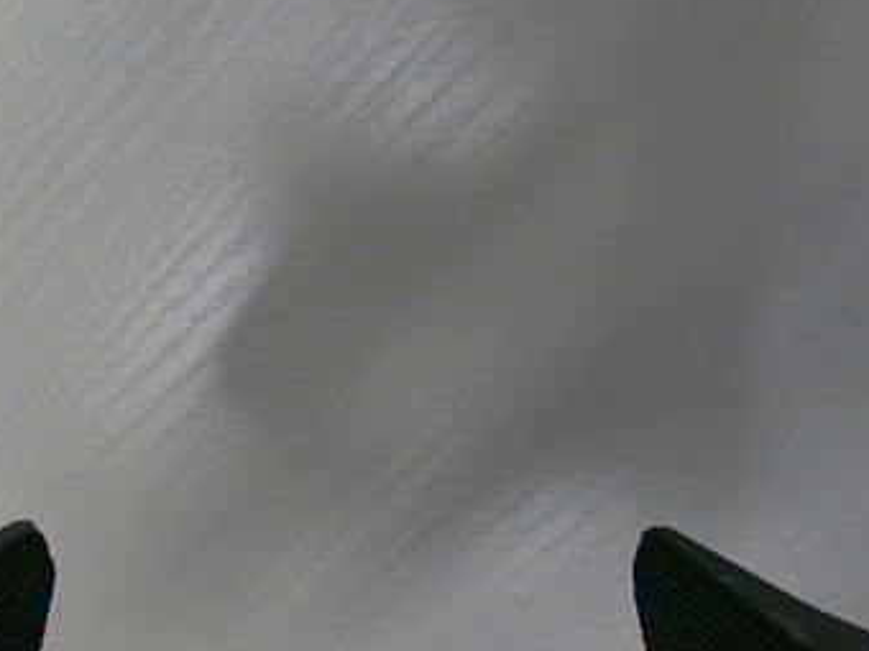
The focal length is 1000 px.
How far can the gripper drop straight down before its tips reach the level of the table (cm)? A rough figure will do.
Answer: 4 cm
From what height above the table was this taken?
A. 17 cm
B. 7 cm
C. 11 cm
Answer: A
